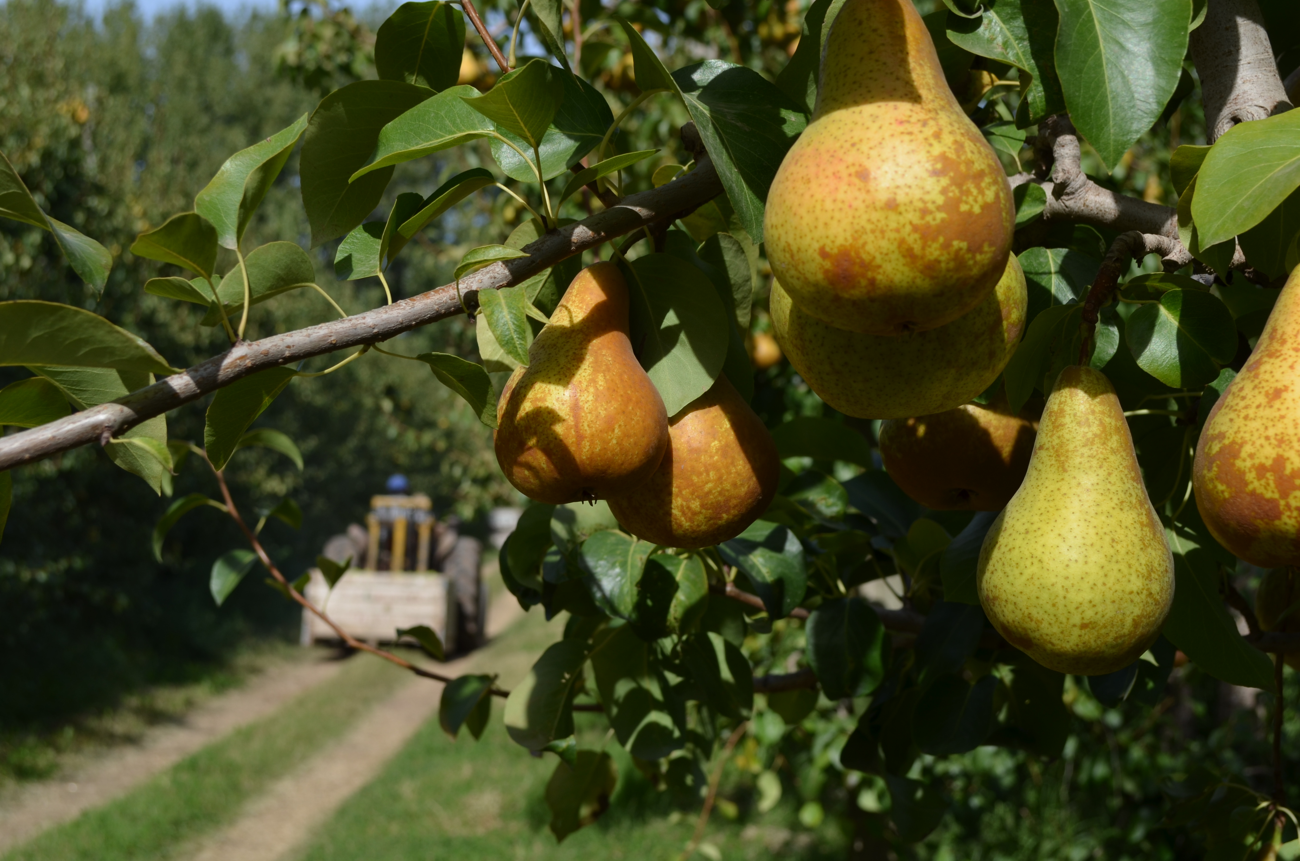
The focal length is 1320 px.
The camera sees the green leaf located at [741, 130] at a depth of 46.3 centimeters.
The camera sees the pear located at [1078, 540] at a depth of 46.0 centimeters.
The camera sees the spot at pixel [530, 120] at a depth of 45.9 centimeters.
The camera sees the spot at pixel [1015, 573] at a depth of 46.3 centimeters.
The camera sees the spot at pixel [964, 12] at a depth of 47.1 centimeters.
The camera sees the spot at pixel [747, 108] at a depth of 46.9 centimeters.
